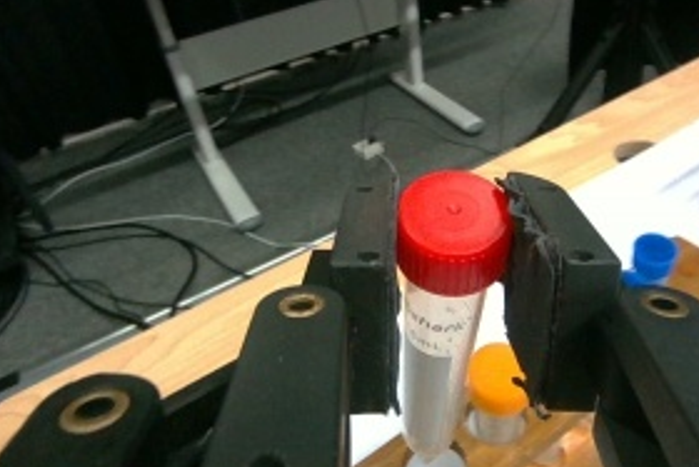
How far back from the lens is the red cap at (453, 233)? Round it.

3 inches.

